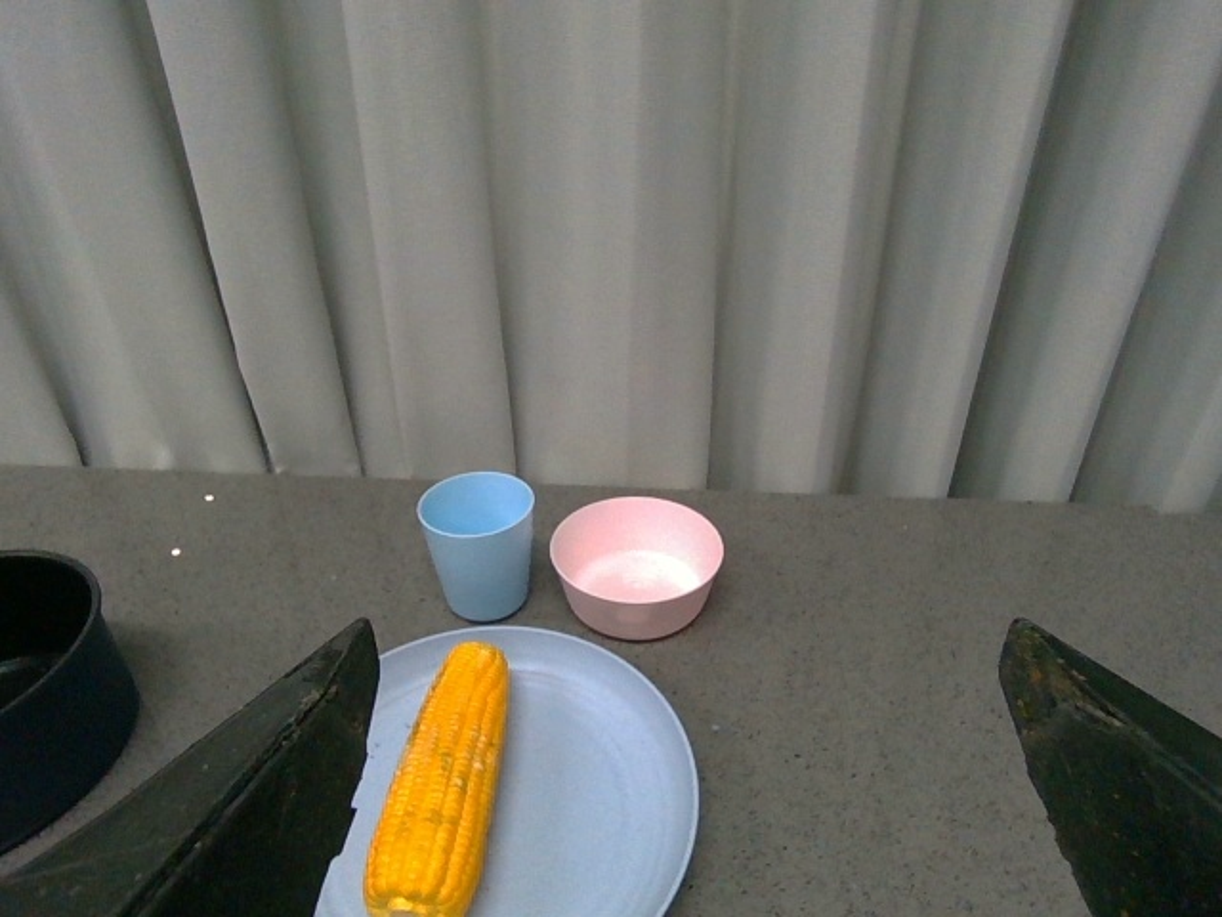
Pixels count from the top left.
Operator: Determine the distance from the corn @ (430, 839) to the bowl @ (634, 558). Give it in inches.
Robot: From the corn @ (430, 839) to the bowl @ (634, 558) it is 11.1 inches.
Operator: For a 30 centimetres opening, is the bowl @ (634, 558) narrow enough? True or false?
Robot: True
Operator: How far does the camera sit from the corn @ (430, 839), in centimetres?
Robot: The corn @ (430, 839) appears at a camera distance of 33.3 centimetres.
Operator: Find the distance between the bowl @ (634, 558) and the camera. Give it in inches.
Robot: The bowl @ (634, 558) sits 22.9 inches from the camera.
